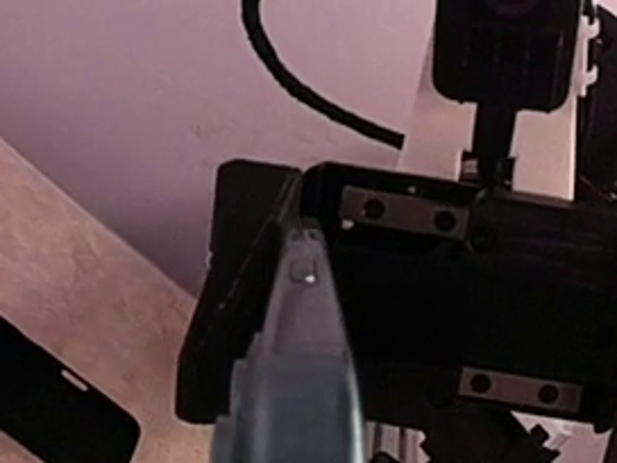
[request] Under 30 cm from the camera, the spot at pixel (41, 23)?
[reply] no
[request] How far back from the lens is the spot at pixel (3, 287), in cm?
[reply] about 52.9 cm
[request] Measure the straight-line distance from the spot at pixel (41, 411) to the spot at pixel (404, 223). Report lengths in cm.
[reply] about 31.4 cm
